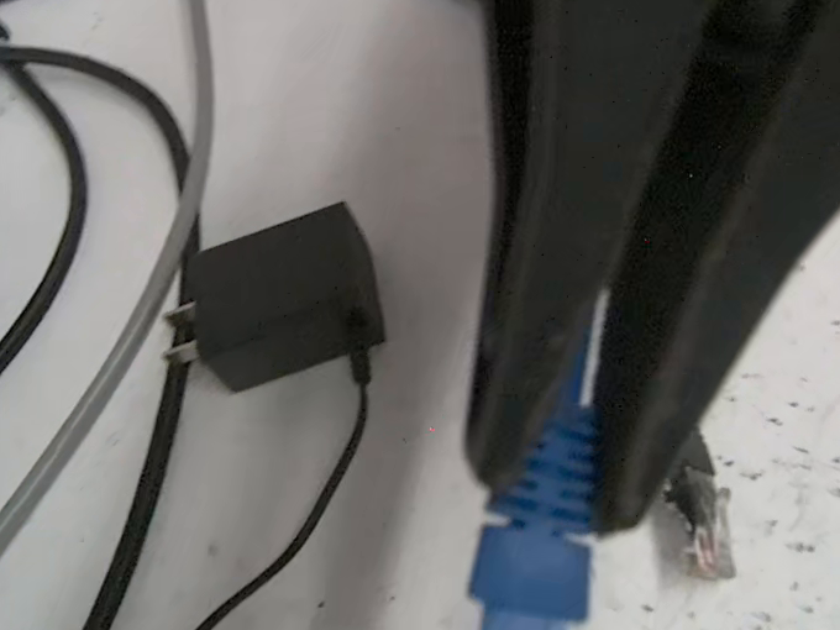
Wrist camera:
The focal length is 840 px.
**What distance separates the black power adapter at (285, 292) from the camera? (in meters) Just the number.**
0.233

**gripper aperture needed for the black power adapter at (285, 292)? (in meters) Just the number.**
0.055

**Not the pixel distance, the real one: how far is the loose plug at (702, 530) from the black power adapter at (285, 292)? (in meters) Just the number.**
0.121

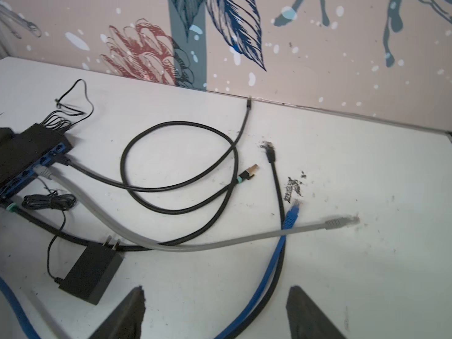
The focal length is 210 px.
**What distance separates the black power adapter at (92, 274) from the camera? (in meters) Just the number.**
0.213

**Not the pixel distance, the real one: how far is the black switch at (15, 168) from the black power adapter at (92, 274)? (in meters) Just the number.**
0.210

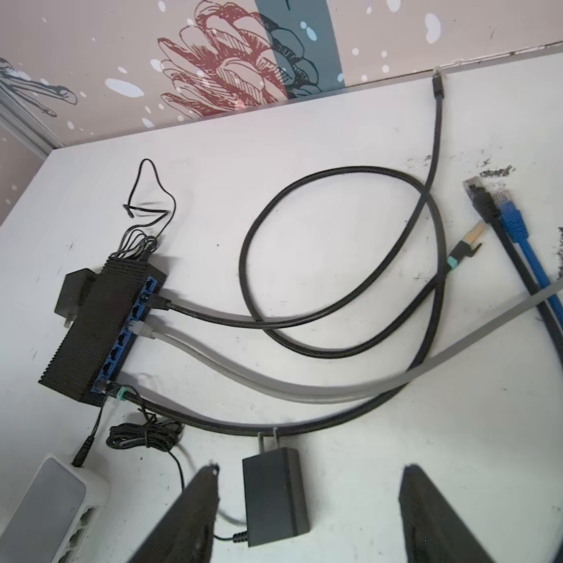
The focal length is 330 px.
**What distance separates the small black power adapter at (277, 503) from the camera? (in meters) Just the number.**
0.212

